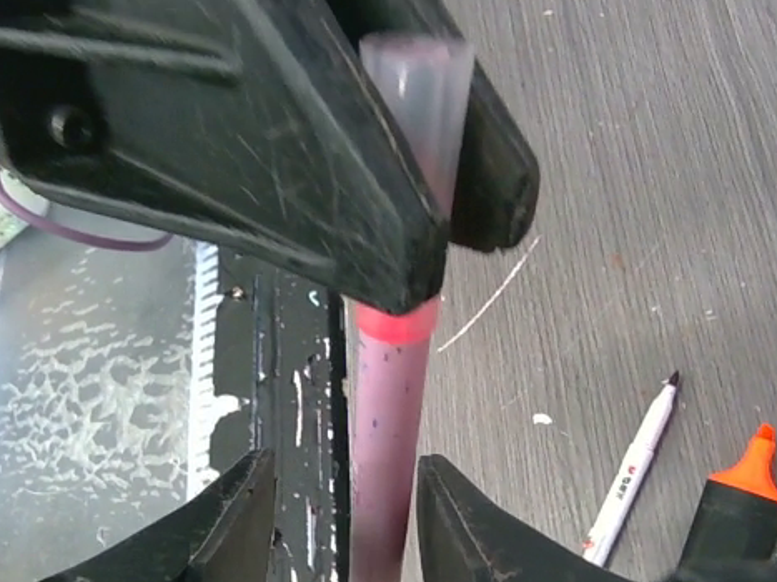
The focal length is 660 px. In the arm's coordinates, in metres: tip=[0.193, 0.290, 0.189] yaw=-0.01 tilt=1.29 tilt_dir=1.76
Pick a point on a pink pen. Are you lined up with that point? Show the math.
Pink pen: pixel (420, 73)
Going straight down, the gripper lands at: (574, 544)
Error right in the picture ~ 0.057 m (as if seen from straight overhead; perspective puts the point's pixel left of the landing spot)
Error up in the picture ~ 0.026 m
Picture right, in the arm's axes = (cos(yaw), sin(yaw)) = (cos(-0.01), sin(-0.01)) = (1.000, -0.010)
Picture up, in the arm's axes = (-sin(yaw), cos(yaw)) = (0.010, 1.000)
Move = error right * picture right + error up * picture up = 0.057 * (1.000, -0.010) + 0.026 * (0.010, 1.000) = (0.057, 0.025) m
New position = tip + move = (0.193, 0.290) + (0.057, 0.025) = (0.250, 0.315) m
Distance to move = sqrt(0.057**2 + 0.025**2) = 0.062 m
Lined up (within 0.02 m)? 0.062 >= 0.02, so no
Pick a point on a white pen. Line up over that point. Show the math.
White pen: pixel (613, 514)
Going straight down, the gripper lands at: (574, 544)
Error right in the picture ~ 0.020 m
Error up in the picture ~ 0.009 m
Picture right, in the arm's axes = (cos(yaw), sin(yaw)) = (cos(-0.01), sin(-0.01)) = (1.000, -0.010)
Picture up, in the arm's axes = (-sin(yaw), cos(yaw)) = (0.010, 1.000)
Move = error right * picture right + error up * picture up = 0.020 * (1.000, -0.010) + 0.009 * (0.010, 1.000) = (0.020, 0.009) m
New position = tip + move = (0.193, 0.290) + (0.020, 0.009) = (0.213, 0.299) m
Distance to move = sqrt(0.020**2 + 0.009**2) = 0.022 m
Lined up already (within 0.02 m)? 0.022 >= 0.02, so no
